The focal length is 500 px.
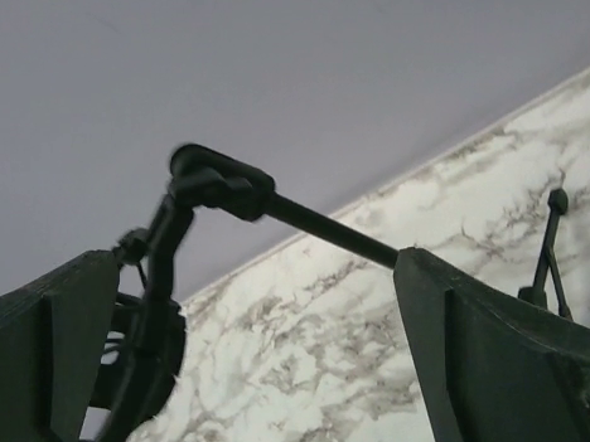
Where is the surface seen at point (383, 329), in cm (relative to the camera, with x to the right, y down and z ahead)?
(8.5, 10.3, 48.3)

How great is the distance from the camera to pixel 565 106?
1.365 feet

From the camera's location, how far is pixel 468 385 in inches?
3.91

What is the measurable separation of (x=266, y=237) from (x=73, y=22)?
368 millimetres

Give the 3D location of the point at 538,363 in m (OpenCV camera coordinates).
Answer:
(0.035, 0.020, 0.072)

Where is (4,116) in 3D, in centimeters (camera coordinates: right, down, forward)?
(-29.0, -10.4, 47.5)

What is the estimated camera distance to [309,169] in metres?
0.546

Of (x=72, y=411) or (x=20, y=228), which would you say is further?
(x=20, y=228)

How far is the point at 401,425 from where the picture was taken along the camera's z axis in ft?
1.413

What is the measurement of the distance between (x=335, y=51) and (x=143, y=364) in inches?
12.69

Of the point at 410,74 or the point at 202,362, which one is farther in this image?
the point at 202,362

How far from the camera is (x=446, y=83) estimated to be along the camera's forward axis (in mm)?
437

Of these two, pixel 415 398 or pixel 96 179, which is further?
pixel 96 179

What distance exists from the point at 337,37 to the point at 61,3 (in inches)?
8.67

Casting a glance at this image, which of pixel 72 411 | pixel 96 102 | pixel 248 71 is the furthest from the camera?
pixel 96 102

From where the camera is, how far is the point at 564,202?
0.383 metres

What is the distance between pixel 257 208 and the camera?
17.7cm

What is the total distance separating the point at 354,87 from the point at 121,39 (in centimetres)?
20.6

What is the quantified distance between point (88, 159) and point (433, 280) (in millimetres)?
498

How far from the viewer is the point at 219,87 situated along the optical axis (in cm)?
44.5

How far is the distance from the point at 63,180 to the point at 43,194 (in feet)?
0.148

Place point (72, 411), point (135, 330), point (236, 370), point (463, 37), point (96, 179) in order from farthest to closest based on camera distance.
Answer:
1. point (236, 370)
2. point (96, 179)
3. point (463, 37)
4. point (135, 330)
5. point (72, 411)

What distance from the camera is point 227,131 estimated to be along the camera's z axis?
49.6 centimetres
